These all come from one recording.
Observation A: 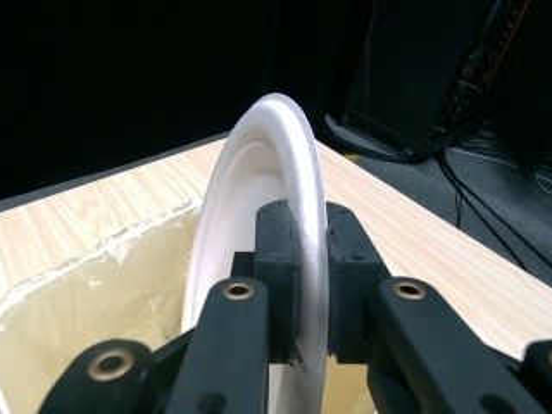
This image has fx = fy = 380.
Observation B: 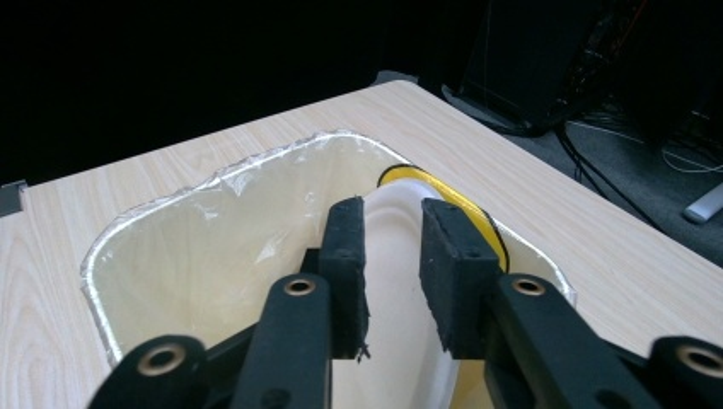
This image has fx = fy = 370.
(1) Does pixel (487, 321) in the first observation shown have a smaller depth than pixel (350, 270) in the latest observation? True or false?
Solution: false
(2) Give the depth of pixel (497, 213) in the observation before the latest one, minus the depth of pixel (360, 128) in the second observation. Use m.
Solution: 1.076
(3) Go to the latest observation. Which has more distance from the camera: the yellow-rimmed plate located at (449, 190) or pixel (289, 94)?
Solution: pixel (289, 94)
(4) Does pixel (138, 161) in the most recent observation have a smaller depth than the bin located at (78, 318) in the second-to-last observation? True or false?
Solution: false
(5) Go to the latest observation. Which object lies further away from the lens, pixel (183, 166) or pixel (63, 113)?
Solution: pixel (63, 113)
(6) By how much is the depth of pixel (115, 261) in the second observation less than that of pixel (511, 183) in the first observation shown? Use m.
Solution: 1.589
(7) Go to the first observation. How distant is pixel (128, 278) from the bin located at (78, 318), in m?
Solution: 0.034
